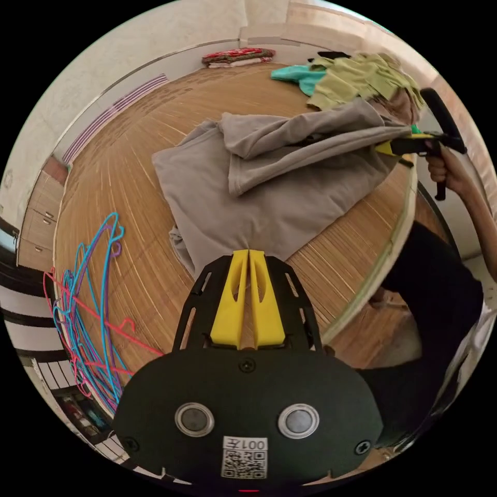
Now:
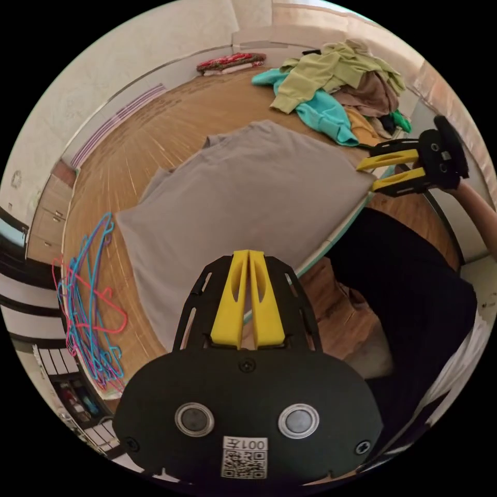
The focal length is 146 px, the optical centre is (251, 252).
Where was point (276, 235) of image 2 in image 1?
[362, 249]
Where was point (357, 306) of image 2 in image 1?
[376, 304]
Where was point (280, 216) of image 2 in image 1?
[362, 228]
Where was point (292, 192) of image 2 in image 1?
[366, 203]
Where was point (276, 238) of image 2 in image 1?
[363, 252]
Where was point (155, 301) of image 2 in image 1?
hidden
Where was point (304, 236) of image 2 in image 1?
[382, 250]
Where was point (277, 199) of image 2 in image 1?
[355, 209]
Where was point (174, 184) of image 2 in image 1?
[220, 177]
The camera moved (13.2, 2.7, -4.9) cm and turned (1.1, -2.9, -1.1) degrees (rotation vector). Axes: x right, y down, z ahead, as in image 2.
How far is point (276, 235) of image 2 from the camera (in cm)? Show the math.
Match in image 1: (362, 249)
Lens distortion: too large to triangulate
Depth by eye ≈ 21.5 cm
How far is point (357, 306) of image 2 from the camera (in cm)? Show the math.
Match in image 1: (376, 304)
Lens distortion: too large to triangulate
Depth by eye ≈ 50.4 cm
